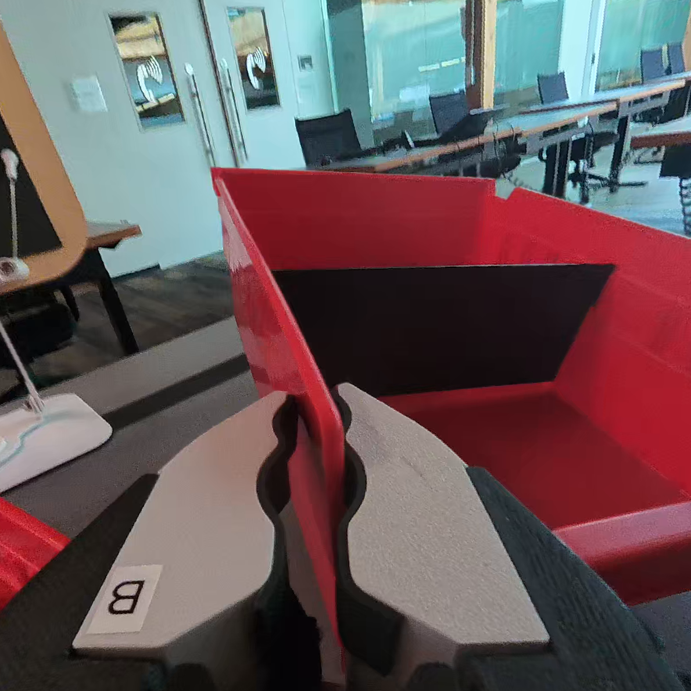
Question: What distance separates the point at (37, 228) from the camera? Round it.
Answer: 39 centimeters

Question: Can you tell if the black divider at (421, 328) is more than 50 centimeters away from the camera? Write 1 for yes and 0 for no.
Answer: 0

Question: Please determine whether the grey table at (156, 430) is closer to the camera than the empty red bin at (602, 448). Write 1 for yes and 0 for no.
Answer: 0

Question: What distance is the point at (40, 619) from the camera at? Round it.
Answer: 6 centimeters

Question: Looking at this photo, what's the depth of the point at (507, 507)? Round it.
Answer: 9 centimeters

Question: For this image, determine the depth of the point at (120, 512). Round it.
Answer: 8 centimeters

